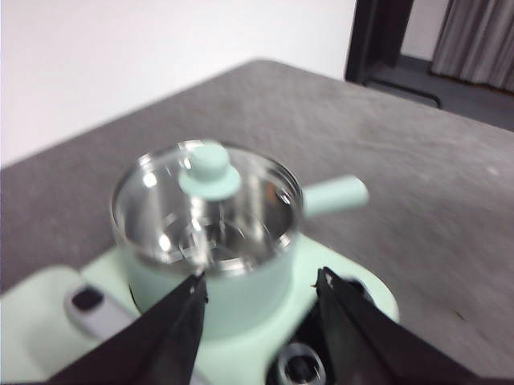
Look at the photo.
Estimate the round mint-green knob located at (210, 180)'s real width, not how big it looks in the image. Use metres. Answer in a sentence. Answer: The round mint-green knob located at (210, 180) measures 0.042 metres across.
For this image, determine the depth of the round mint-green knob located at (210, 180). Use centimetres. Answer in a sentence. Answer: The camera sees the round mint-green knob located at (210, 180) at a depth of 28.5 centimetres.
